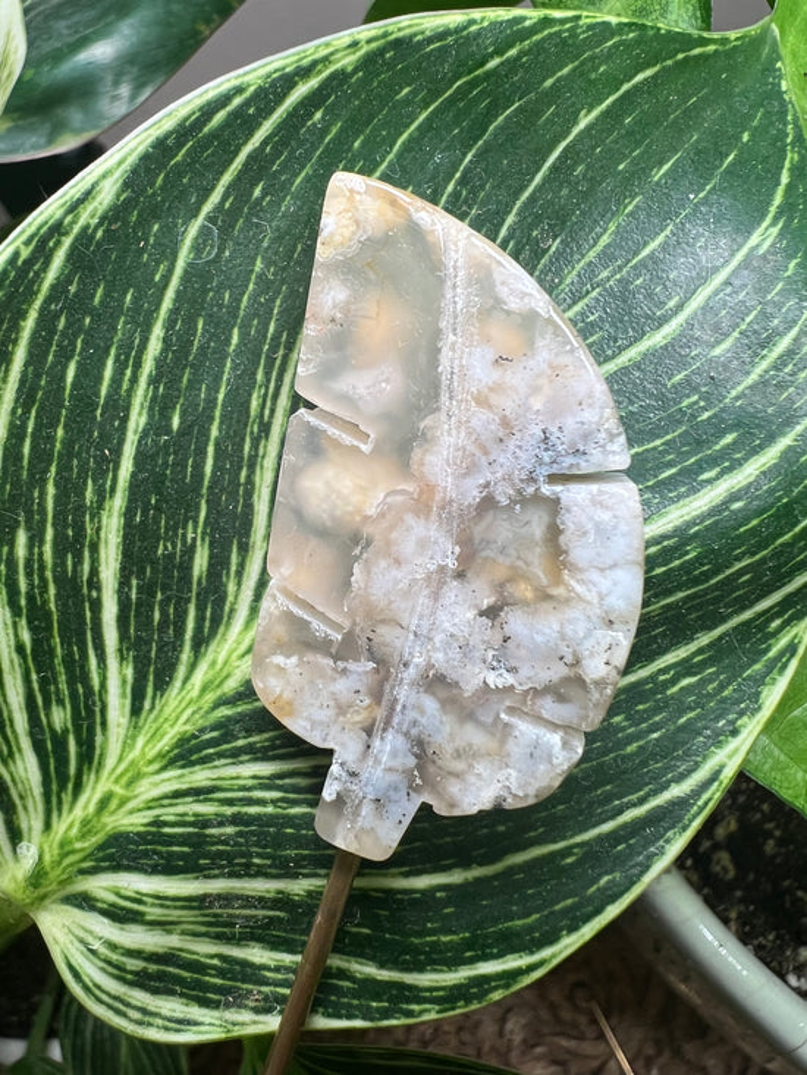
Measured from the camera, the leaf-shaped crystal near (440, 525) is 7 in away.
